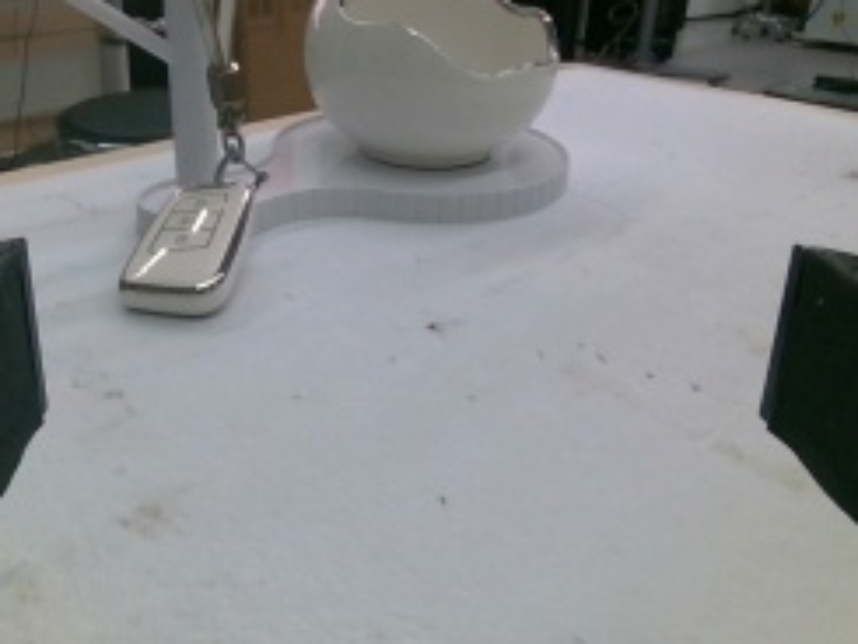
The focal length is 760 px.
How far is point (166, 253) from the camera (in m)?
0.299
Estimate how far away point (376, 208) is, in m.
0.375
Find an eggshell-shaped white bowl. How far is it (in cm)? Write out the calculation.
Position in the image: (432, 57)
Edges: (313, 15), (532, 118)
Span in pixels = √((532 − 313)² + (118 − 15)²) = 242 px
Real span ≈ 12.4 cm
Distance = focal length × real span / span in pixels = 760 × 12.4 / 242 = 38.9 cm
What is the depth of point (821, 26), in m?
4.162
